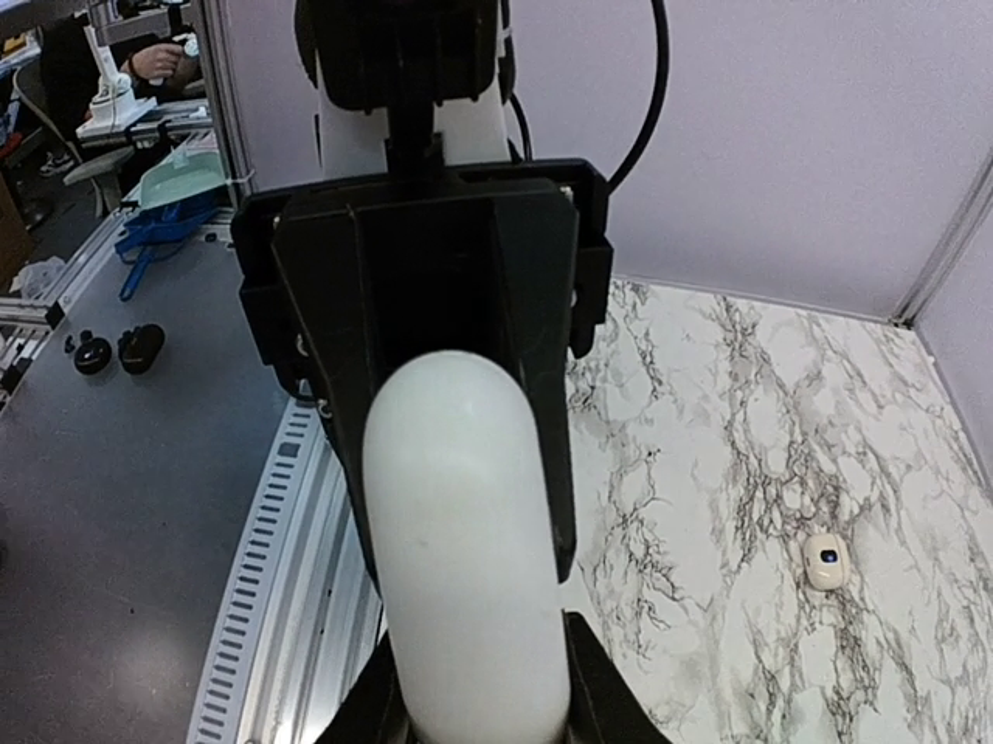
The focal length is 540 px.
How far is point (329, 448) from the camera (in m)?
0.460
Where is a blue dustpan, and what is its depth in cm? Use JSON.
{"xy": [155, 233], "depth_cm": 62.4}
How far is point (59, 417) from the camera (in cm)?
45.4
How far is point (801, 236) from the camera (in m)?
0.632
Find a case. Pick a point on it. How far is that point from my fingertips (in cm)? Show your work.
Where the fingertips would meet: pixel (489, 639), depth ~ 9.4 cm
Case: pixel (463, 527), depth ~ 6.1 cm
Forward = object depth - fingertip depth = 6.1 - 9.4 = -3.3 cm
Right of the fingertips ~ -0.3 cm
Down from the fingertips ~ -3.3 cm
Distance = sqrt(forward**2 + right**2 + down**2) = sqrt((-3.3)**2 + (-0.3)**2 + (-3.3)**2) = 4.7 cm
